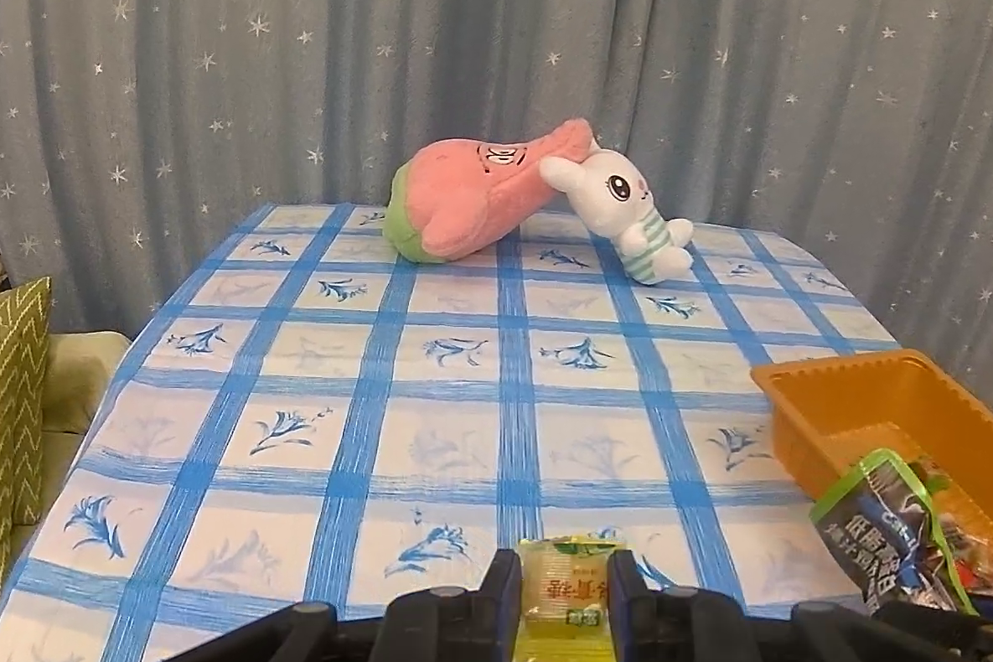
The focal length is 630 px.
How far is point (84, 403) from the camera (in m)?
0.801
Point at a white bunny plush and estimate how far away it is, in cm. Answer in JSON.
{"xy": [605, 186], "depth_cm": 61.6}
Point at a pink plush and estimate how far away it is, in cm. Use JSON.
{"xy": [460, 193], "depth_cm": 61.1}
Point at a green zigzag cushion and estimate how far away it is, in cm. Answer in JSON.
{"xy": [28, 394], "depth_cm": 68.2}
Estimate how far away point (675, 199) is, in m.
0.893
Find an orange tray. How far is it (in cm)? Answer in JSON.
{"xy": [837, 409], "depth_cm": 50.3}
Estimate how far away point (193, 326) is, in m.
0.526
